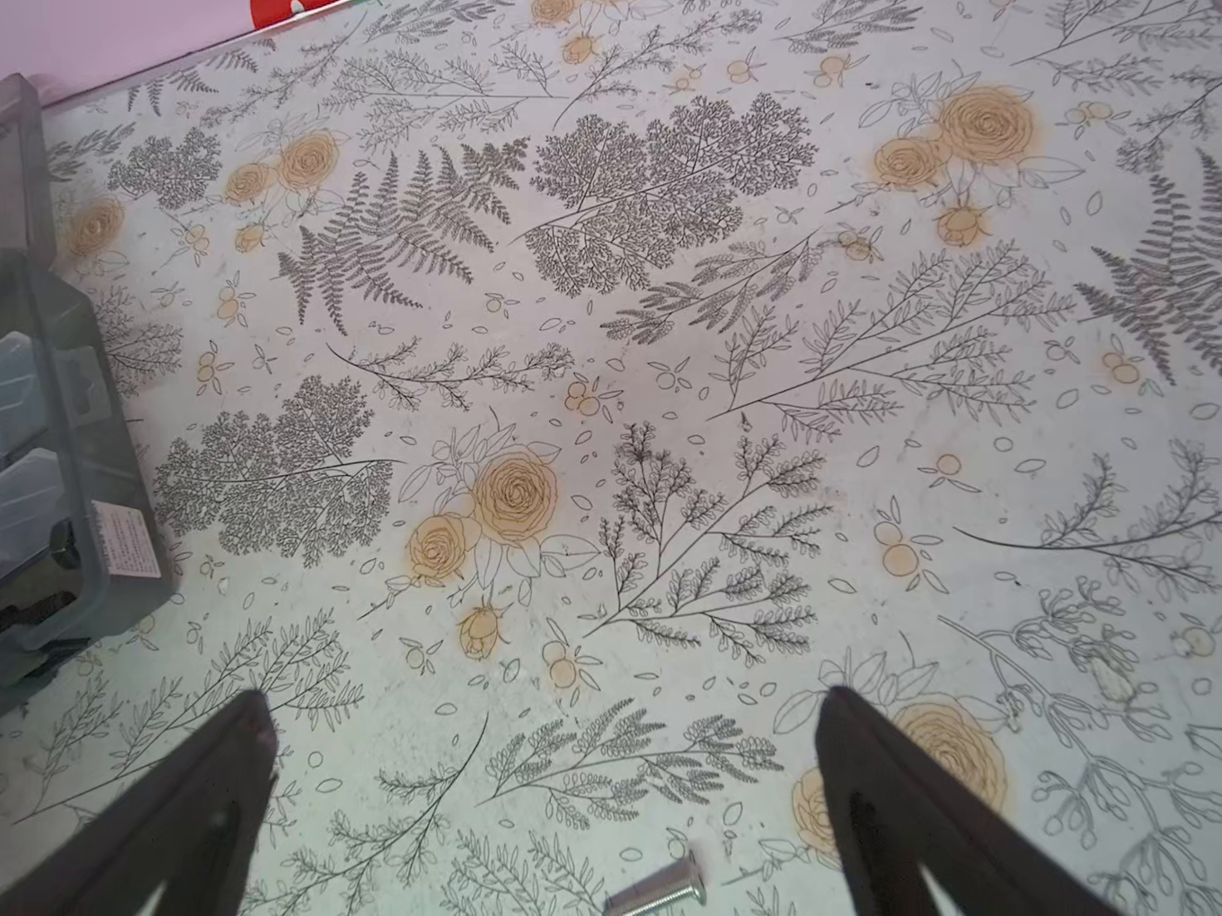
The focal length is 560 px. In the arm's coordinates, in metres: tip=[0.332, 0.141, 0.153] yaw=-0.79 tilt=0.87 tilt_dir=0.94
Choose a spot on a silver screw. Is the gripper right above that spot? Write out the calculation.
Silver screw: pixel (674, 883)
Spot straight below the gripper: (613, 685)
Error right in the image ≈ 0.019 m
Error up in the image ≈ -0.059 m
Image right, in the arm's axes = (cos(yaw), sin(yaw)) = (cos(-0.79), sin(-0.79)) = (0.704, -0.710)
Image up, in the arm's axes = (-sin(yaw), cos(yaw)) = (0.710, 0.704)
Move = error right * image right + error up * image up = 0.019 * (0.704, -0.710) + (-0.059) * (0.710, 0.704) = (-0.029, -0.055) m
New position = tip + move = (0.332, 0.141) + (-0.029, -0.055) = (0.303, 0.086) m
Distance to move = sqrt((-0.029)^2 + (-0.055)^2) = 0.062 m
Lined up (within 0.02 m)? 0.062 >= 0.02, so no
